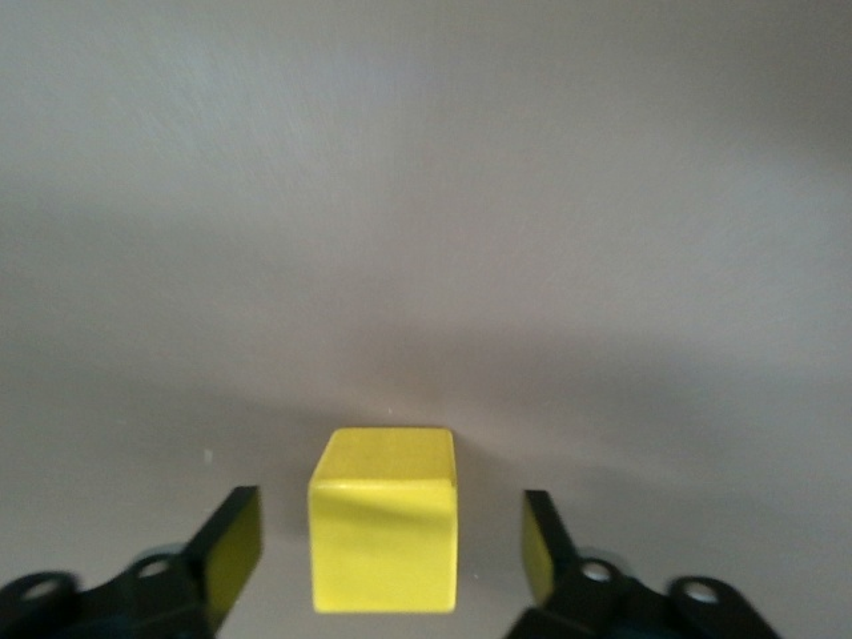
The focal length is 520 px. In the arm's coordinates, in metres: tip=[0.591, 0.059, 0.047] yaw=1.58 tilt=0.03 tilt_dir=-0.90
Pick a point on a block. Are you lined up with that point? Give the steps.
Block: at (382, 495)
Spot straight below the gripper: (396, 502)
Error right in the picture ≈ -0.004 m
Error up in the picture ≈ 0.002 m
Picture right, in the arm's axes = (cos(yaw), sin(yaw)) = (cos(1.58), sin(1.58)) = (-0.009, 1.000)
Picture up, in the arm's axes = (-sin(yaw), cos(yaw)) = (-1.000, -0.009)
Move = error right * picture right + error up * picture up = -0.004 * (-0.009, 1.000) + 0.002 * (-1.000, -0.009) = (-0.002, -0.004) m
Target = tip + move = (0.591, 0.059) + (-0.002, -0.004) = (0.589, 0.055) m
Length of the move = sqrt((-0.002)^2 + (-0.004)^2) = 0.004 m
Lined up (within 0.02 m)? 0.004 < 0.02, so yes
